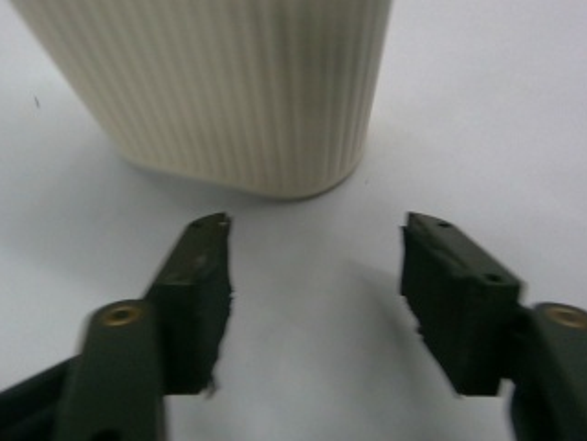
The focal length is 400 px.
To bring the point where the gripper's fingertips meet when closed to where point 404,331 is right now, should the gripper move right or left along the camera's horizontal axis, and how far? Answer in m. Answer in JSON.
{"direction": "right", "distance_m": 0.027}

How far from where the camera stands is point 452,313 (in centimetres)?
7.4

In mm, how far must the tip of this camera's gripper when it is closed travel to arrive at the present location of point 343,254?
19

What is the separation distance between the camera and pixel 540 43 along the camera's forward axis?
163mm

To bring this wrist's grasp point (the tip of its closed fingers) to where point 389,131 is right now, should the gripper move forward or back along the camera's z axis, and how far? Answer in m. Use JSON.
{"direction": "forward", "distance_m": 0.036}

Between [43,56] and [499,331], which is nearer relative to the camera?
[499,331]

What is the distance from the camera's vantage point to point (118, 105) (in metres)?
0.117

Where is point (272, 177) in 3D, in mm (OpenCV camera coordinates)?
(-7, -14, 125)

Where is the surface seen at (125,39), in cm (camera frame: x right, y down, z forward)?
(-4.0, -4.3, 9.4)

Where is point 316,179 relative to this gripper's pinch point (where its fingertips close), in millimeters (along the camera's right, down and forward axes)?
(2, -19, 14)

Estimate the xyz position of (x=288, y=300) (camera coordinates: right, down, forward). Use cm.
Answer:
(-0.1, 2.4, 12.2)

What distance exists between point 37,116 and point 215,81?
11.0cm

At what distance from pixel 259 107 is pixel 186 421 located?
0.087m

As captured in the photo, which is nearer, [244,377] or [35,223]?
[244,377]

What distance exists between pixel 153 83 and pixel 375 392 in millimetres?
102

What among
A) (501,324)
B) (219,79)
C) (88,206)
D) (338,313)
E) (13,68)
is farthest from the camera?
(13,68)

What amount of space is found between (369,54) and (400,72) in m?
0.073

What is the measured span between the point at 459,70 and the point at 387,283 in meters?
0.095

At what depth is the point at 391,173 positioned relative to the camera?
140 mm

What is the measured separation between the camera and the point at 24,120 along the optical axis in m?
0.162

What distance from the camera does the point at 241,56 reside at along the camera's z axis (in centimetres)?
8.8

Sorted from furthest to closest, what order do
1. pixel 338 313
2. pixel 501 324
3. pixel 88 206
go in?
pixel 88 206 > pixel 338 313 > pixel 501 324

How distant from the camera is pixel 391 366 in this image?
11.2cm

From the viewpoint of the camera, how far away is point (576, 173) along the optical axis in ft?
0.447

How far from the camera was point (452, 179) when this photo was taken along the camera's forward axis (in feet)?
0.453

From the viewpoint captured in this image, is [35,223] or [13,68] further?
[13,68]
